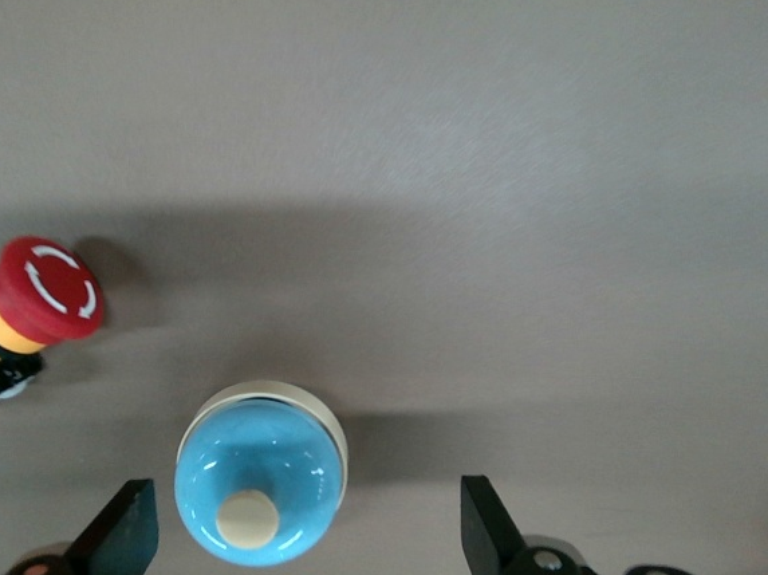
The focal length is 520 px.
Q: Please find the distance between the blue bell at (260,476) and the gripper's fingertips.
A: 1.6 cm
